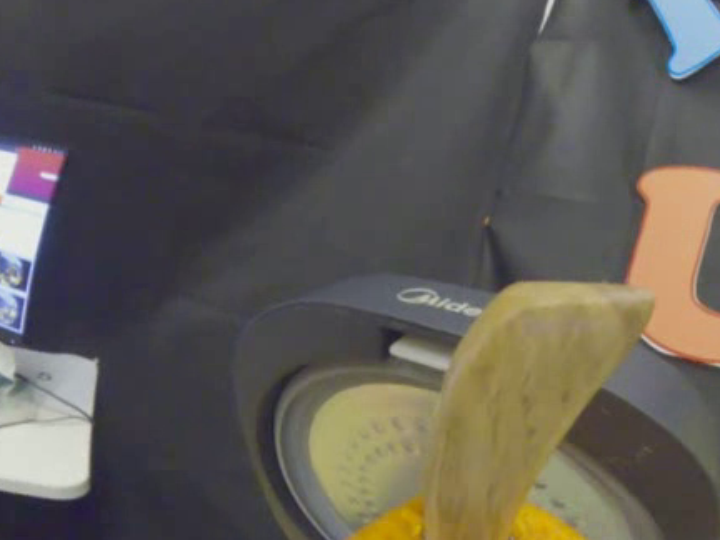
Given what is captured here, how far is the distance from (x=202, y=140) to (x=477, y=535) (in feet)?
3.589

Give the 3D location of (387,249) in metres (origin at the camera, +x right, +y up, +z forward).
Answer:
(0.052, 0.046, 1.030)

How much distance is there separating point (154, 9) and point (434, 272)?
3.099 feet

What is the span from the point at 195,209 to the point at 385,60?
50.9cm

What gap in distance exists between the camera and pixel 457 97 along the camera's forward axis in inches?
42.47

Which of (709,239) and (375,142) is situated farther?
(375,142)

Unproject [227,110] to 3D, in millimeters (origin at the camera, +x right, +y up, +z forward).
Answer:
(-275, 360, 1042)

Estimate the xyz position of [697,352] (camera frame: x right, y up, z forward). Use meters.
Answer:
(0.461, -0.127, 0.644)

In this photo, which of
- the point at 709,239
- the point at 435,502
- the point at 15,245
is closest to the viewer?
the point at 435,502

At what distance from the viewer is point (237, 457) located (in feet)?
3.590

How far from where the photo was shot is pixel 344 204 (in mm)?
1021

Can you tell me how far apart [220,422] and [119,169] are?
0.640m

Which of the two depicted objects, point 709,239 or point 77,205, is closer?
point 709,239

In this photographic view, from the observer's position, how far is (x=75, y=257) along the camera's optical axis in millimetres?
1037

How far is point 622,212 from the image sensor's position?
82.2 cm

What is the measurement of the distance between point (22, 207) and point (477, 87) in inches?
38.60

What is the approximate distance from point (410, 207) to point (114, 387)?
0.743 meters

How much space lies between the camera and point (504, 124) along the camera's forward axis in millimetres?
1123

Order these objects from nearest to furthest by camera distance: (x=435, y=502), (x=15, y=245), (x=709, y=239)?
1. (x=435, y=502)
2. (x=709, y=239)
3. (x=15, y=245)

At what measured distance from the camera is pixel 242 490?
109.9 centimetres

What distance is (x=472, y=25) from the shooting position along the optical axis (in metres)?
1.100

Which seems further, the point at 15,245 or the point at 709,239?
the point at 15,245

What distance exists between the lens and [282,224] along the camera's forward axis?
1014 mm
